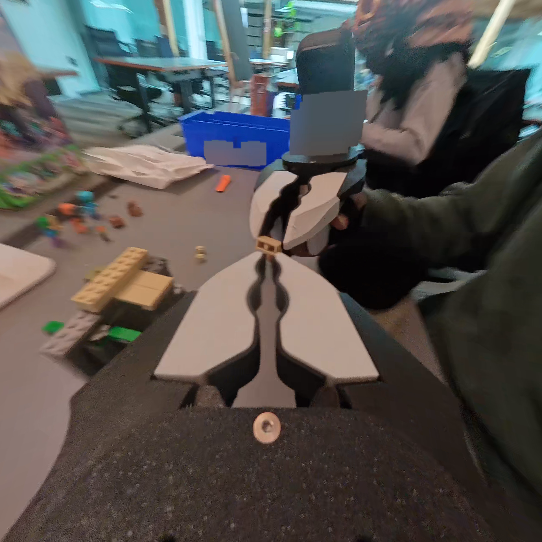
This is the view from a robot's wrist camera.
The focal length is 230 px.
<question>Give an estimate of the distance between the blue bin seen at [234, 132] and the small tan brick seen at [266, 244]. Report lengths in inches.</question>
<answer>about 21.6 inches</answer>
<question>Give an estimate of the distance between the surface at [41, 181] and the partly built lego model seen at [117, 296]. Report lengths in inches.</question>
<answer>about 17.5 inches</answer>
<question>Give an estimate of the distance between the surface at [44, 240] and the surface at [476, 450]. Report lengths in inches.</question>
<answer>about 22.9 inches</answer>
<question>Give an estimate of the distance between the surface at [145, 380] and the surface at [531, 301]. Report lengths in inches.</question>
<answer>about 11.4 inches</answer>
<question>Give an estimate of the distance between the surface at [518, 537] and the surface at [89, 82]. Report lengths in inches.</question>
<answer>about 286.9 inches</answer>
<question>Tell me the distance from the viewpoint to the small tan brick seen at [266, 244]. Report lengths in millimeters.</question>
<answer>about 147 millimeters</answer>
